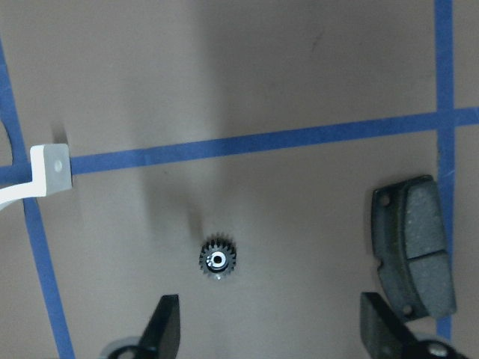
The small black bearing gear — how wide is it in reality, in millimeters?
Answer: 21 millimetres
